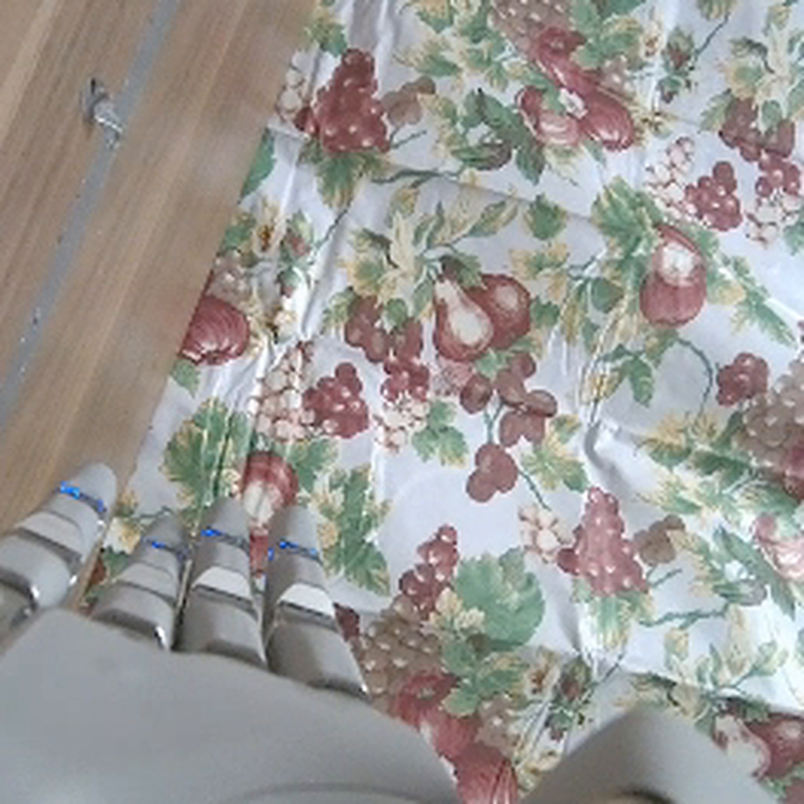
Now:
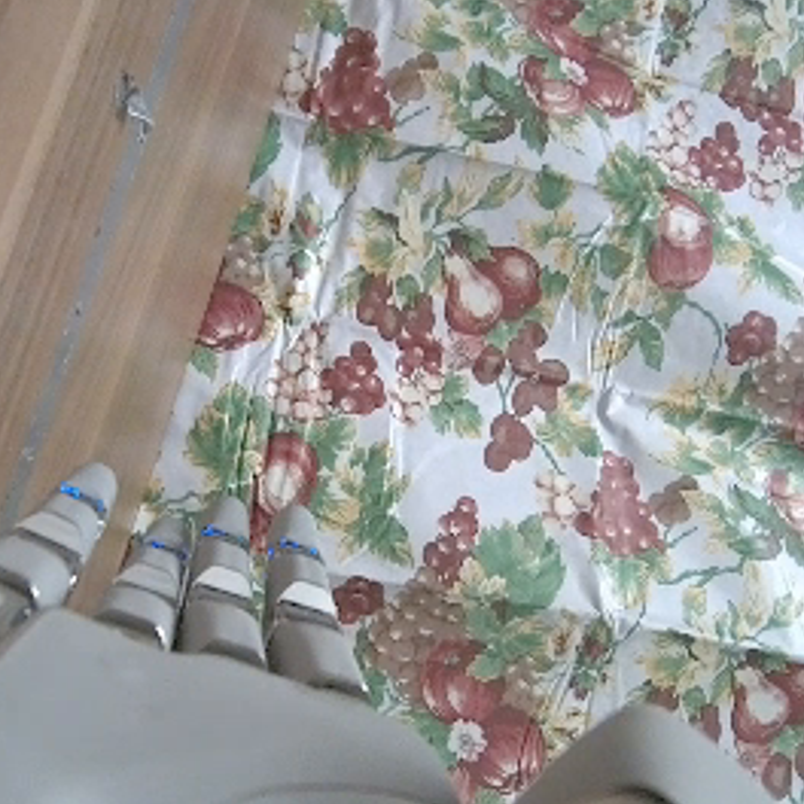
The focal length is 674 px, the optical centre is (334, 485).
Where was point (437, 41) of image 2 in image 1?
[435, 66]
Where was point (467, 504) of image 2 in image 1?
[448, 533]
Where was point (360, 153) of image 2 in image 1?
[354, 174]
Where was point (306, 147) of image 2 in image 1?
[299, 165]
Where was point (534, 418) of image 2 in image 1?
[520, 449]
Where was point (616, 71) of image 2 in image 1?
[616, 105]
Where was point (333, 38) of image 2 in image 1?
[332, 58]
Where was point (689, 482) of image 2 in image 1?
[675, 522]
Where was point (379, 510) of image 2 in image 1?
[356, 535]
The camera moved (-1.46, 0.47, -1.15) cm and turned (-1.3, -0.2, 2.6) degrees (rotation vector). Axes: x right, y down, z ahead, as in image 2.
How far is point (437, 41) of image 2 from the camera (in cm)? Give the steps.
Match in image 1: (435, 66)
Lens distortion: small, but non-square pixels can throw off triangulation
Depth by eye ≈ 56.7 cm
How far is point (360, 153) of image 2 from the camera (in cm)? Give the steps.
Match in image 1: (354, 174)
Lens distortion: small, but non-square pixels can throw off triangulation
Depth by eye ≈ 56.4 cm
